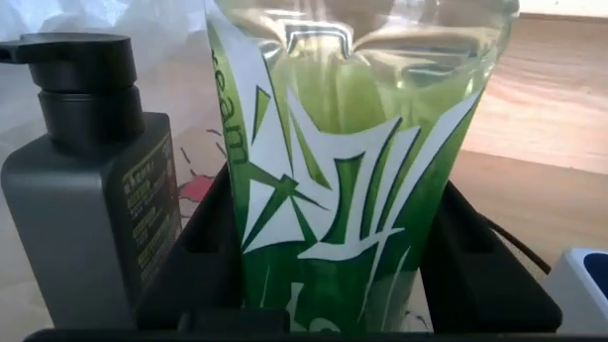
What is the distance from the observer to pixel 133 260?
0.396 feet

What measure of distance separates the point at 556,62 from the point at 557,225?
0.185 metres

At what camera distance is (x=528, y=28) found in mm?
341

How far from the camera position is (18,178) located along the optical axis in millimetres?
101

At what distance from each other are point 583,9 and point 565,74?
14.4cm

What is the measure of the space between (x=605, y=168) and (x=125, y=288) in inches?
19.65

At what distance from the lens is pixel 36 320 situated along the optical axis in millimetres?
153

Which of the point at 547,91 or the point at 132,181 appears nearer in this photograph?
the point at 132,181

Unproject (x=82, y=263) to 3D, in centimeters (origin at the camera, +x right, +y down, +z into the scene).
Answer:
(-7.9, 3.3, 11.6)

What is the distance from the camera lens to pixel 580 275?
126 mm

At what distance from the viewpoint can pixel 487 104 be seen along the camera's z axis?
0.389 m

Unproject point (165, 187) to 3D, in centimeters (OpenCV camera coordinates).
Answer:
(-6.2, 0.8, 14.5)

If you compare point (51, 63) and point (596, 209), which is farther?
point (596, 209)

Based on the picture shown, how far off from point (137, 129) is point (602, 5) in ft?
1.029

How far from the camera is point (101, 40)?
0.106m

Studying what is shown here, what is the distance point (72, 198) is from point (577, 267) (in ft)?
0.617

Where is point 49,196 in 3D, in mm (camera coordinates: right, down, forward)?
(-82, 8, 104)

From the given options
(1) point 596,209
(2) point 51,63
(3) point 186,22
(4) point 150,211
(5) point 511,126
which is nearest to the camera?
(2) point 51,63

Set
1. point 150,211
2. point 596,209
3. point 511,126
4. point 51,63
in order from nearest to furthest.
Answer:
point 51,63 → point 150,211 → point 596,209 → point 511,126

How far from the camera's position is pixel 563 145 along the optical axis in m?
0.383

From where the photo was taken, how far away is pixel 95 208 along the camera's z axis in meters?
0.106

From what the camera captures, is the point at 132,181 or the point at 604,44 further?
the point at 604,44

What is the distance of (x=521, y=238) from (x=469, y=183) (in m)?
0.089
